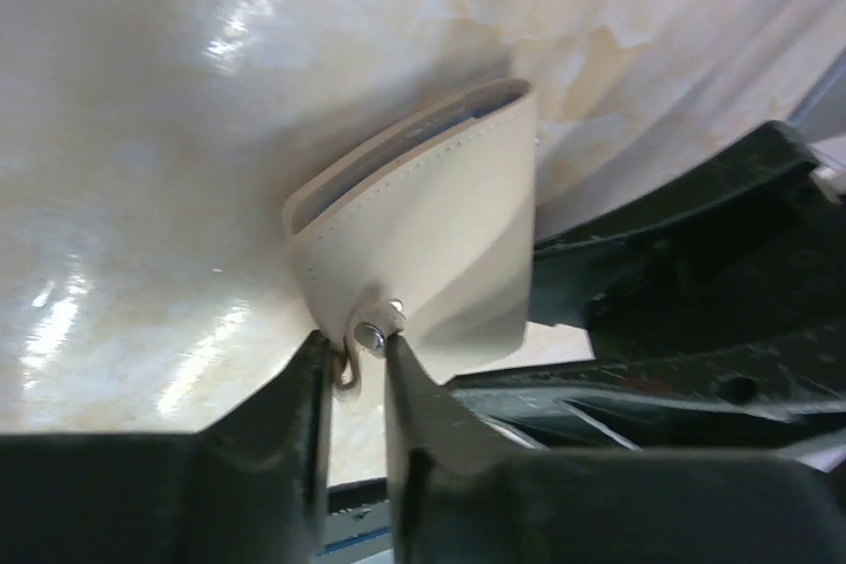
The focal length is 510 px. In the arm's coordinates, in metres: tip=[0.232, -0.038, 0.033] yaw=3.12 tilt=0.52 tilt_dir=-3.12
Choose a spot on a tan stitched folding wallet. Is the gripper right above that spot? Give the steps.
Tan stitched folding wallet: pixel (411, 220)
Spot straight below the gripper: (356, 347)
Offset right in the picture ≈ 0.019 m
Offset up in the picture ≈ 0.038 m
Picture right, in the arm's axes = (cos(yaw), sin(yaw)) = (cos(3.12), sin(3.12)) = (-1.000, 0.022)
Picture up, in the arm's axes = (-sin(yaw), cos(yaw)) = (-0.022, -1.000)
Move = offset right × picture right + offset up × picture up = 0.019 × (-1.000, 0.022) + 0.038 × (-0.022, -1.000) = (-0.020, -0.038) m
New position = tip + move = (0.232, -0.038) + (-0.020, -0.038) = (0.212, -0.076) m
Length of the move = √((-0.020)² + (-0.038)²) = 0.043 m
Lined up (within 0.02 m)? 0.043 ≥ 0.02, so no
